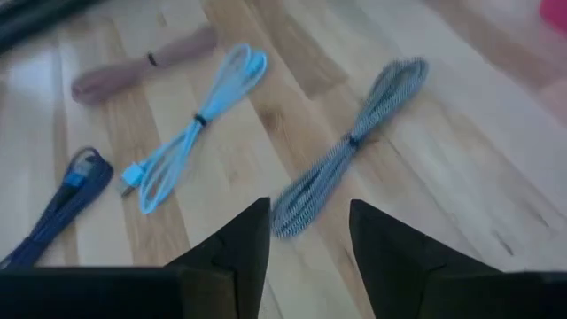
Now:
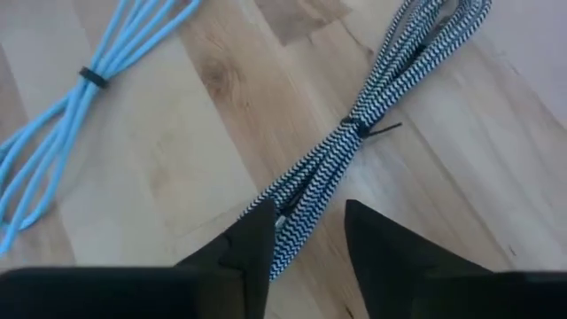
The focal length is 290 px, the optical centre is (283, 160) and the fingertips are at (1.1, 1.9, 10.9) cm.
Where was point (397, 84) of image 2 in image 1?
[374, 115]
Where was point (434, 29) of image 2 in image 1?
[396, 85]
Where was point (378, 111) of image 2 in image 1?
[363, 130]
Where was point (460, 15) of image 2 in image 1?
[411, 76]
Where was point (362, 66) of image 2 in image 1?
[357, 109]
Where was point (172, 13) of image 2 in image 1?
[244, 83]
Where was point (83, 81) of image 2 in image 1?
[194, 121]
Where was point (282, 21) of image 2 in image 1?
[309, 85]
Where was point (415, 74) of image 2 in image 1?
[385, 110]
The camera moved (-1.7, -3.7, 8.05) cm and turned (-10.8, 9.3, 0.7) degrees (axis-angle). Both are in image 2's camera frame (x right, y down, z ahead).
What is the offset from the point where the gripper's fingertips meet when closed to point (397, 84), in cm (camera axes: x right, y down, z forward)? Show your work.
Same point in image 1: (374, 115)
Lens distortion: small
Corrected for the turn = (374, 115) rotated by (10.8, -9.3, -0.7) degrees = (326, 59)
Shift in x = 326 - 397 = -71 px
Pixels from centre = 326 - 283 = 43 px
Depth = (focal length * move right - pixels from centre * move ahead) / shift = (290 * (-1.7) - 43 * 8.05) / (-71) = (-493 - 346.15) / (-71) = -839.15 / (-71) = 11.8 cm
Right of the camera = (x - centre x) * depth / focal length = (397 - 283) * 11.8 / 290 = 4.6 cm
Down from the camera = (y - centre y) * depth / focal length = (84 - 160) * 11.8 / 290 = -3.1 cm
From the fingertips = (right, down, depth) - fingertips = (4.6, -3.1, 11.8) - (1.1, 1.9, 10.9) = (3.5, -5.0, 0.9) cm
Between the fingers? no
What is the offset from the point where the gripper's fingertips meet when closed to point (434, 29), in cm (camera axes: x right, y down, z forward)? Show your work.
Same point in image 1: (396, 85)
Lens distortion: small
Corrected for the turn = (396, 85) rotated by (10.8, -9.3, -0.7) degrees = (349, 27)
Shift in x = 349 - 434 = -85 px
Pixels from centre = 349 - 283 = 66 px
Depth = (focal length * move right - pixels from centre * move ahead) / shift = (290 * (-1.7) - 66 * 8.05) / (-85) = (-493 - 531.3) / (-85) = -1024.3 / (-85) = 12.1 cm
Right of the camera = (x - centre x) * depth / focal length = (434 - 283) * 12.1 / 290 = 6.3 cm
Down from the camera = (y - centre y) * depth / focal length = (29 - 160) * 12.1 / 290 = -5.5 cm
From the fingertips = (right, down, depth) - fingertips = (6.3, -5.5, 12.1) - (1.1, 1.9, 10.9) = (5.2, -7.4, 1.2) cm
Between the fingers? no
